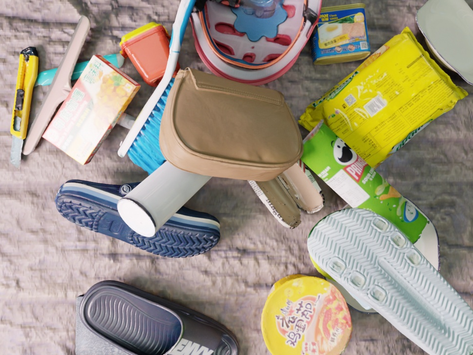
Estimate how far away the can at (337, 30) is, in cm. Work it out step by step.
Edge pixels: (340, 5), (340, 63)
Physical size parallel to the image plane ≈ 9.9 cm
Apparent size = 63 − 5 = 58 px
Focal length ≈ 450 px
Depth = focal length × physical size ÷ apparent size = 450 × 9.9 ÷ 58 = 76.8 cm
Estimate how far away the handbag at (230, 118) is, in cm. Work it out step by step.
Edge pixels: (163, 112), (302, 149)
Physical size parallel to the image plane ≈ 20.9 cm
Apparent size = √((302 − 163)² + (149 − 112)²) = 144 px
Depth = focal length × physical size ÷ apparent size = 450 × 20.9 ÷ 144 = 65.3 cm
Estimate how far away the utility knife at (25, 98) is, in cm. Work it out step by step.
Edge pixels: (31, 46), (15, 166)
Physical size parallel to the image plane ≈ 19.5 cm
Apparent size = √((31 − 15)² + (166 − 46)²) = 121 px
Depth = focal length × physical size ÷ apparent size = 450 × 19.5 ÷ 121 = 72.5 cm
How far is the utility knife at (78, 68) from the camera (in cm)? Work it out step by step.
Edge pixels: (35, 81), (124, 58)
Physical size parallel to the image plane ≈ 15.2 cm
Apparent size = √((124 − 35)² + (81 − 58)²) = 92 px
Depth = focal length × physical size ÷ apparent size = 450 × 15.2 ÷ 92 = 74.3 cm
